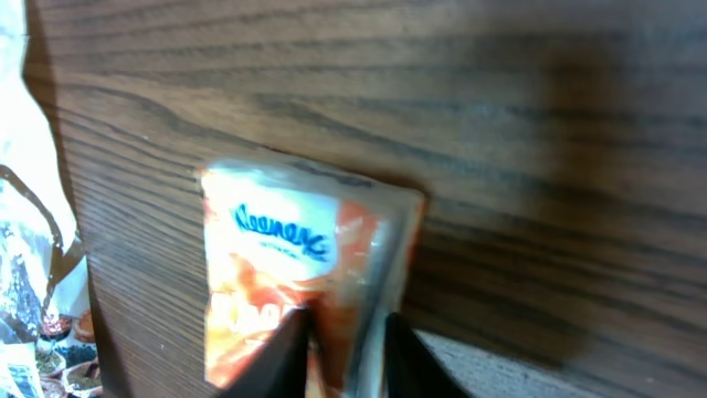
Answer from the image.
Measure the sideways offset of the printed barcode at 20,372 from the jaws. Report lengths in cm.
16.0 to the left
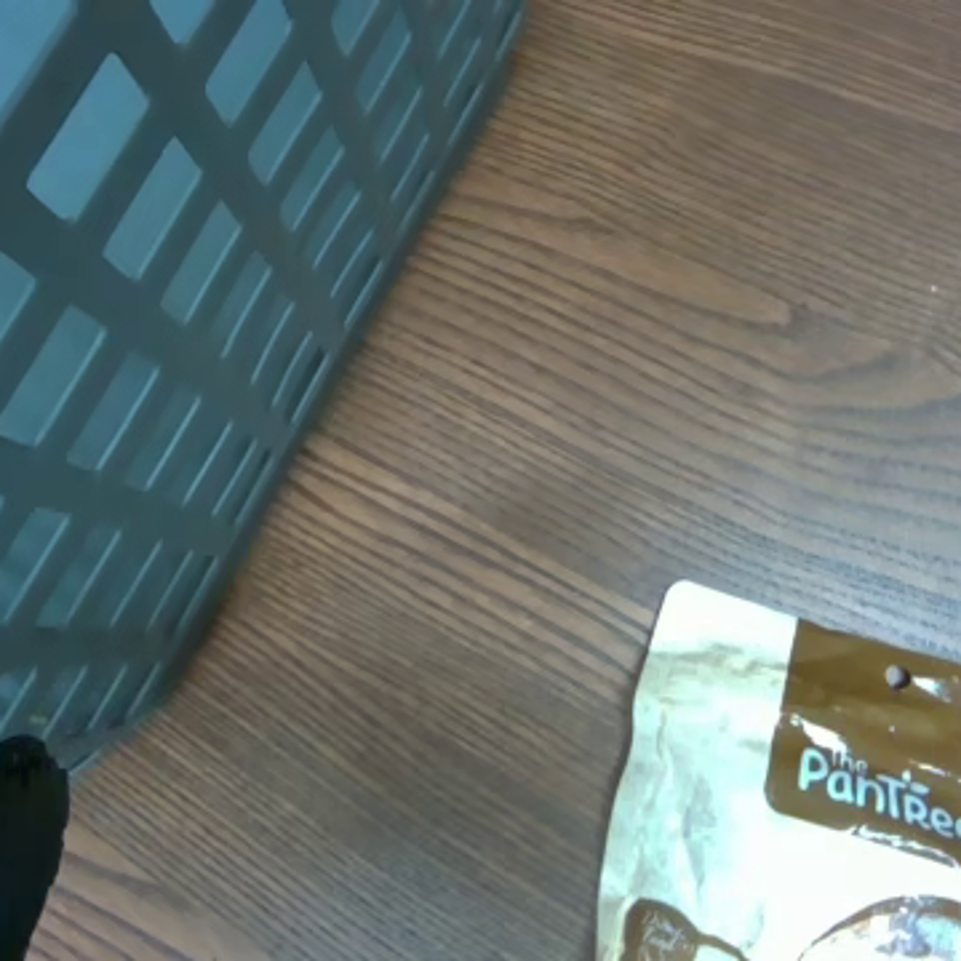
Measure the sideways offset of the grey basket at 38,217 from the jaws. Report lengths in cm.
7.5 to the left
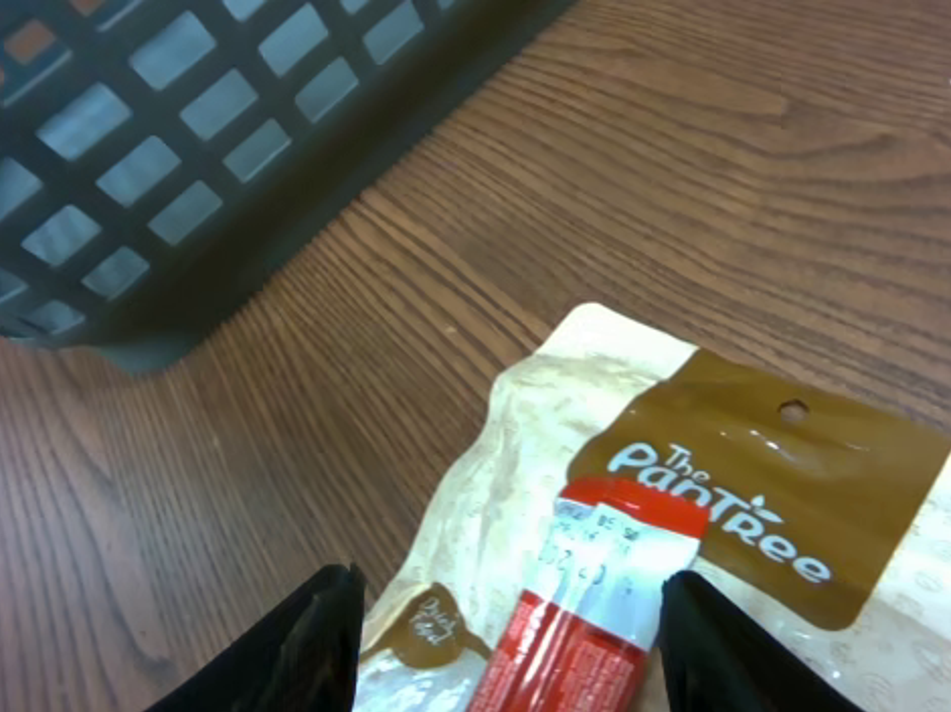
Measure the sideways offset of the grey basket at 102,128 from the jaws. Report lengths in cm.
13.5 to the left
